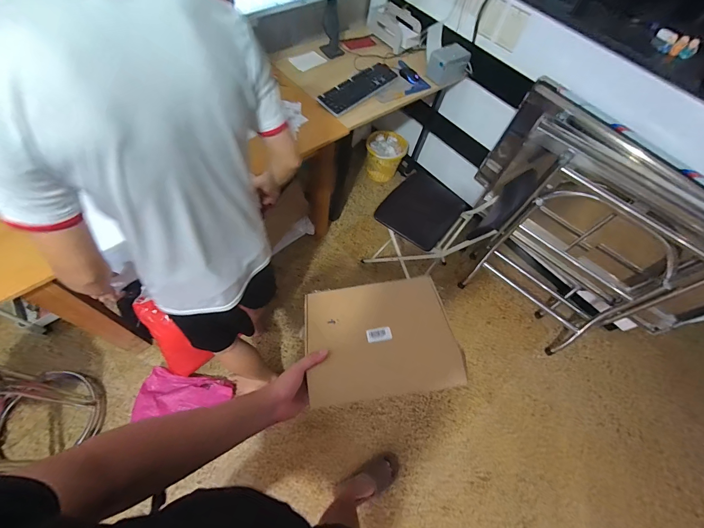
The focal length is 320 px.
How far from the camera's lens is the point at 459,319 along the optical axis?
1.680m

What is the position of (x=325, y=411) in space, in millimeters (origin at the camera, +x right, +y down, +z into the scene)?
(-115, 648, 1413)

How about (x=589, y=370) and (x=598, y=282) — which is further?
(x=589, y=370)

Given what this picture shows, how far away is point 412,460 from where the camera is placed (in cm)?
136.1

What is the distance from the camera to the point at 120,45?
16.13 inches

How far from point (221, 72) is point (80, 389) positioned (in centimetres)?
148.7

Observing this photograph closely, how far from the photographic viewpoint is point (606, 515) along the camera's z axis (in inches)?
54.32

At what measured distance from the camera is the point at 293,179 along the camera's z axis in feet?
4.685

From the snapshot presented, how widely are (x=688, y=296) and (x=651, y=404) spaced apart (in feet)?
2.499

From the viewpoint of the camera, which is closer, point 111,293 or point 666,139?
point 111,293

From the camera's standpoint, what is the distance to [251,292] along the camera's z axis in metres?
1.111

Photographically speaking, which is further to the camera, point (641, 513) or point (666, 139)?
point (641, 513)

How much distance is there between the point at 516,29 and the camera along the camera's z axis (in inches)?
51.45

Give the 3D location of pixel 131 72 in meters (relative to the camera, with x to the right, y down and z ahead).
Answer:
(-0.290, -0.253, 0.423)

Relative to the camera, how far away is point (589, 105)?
1244mm

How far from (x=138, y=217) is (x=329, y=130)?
33.47 inches

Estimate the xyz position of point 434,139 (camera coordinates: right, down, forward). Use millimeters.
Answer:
(483, -724, 1875)

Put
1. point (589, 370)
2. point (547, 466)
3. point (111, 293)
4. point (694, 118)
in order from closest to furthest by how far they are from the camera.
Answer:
1. point (111, 293)
2. point (694, 118)
3. point (547, 466)
4. point (589, 370)

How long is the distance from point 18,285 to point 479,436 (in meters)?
1.716

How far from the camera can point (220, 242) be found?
69.4cm

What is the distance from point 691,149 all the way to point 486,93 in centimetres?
79.5

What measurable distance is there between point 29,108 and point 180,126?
168mm

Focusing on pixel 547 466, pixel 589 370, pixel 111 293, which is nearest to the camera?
pixel 111 293
